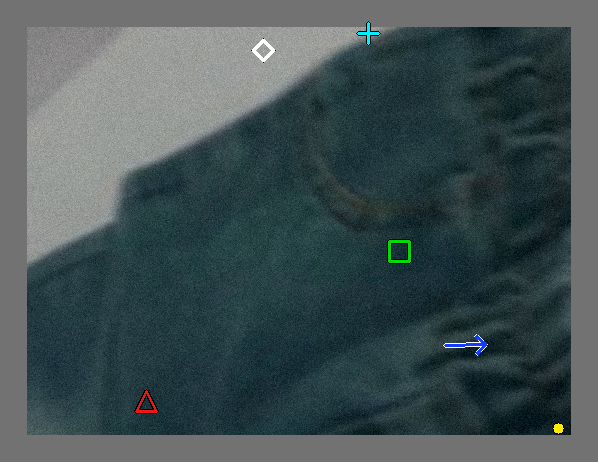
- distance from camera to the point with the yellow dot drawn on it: 260 mm.
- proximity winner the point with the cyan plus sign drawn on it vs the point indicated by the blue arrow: The point indicated by the blue arrow.
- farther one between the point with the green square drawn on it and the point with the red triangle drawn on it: The point with the red triangle drawn on it.
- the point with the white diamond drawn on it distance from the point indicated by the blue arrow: 212 mm.
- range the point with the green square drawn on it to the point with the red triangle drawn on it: 137 mm.
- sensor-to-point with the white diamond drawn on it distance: 439 mm.
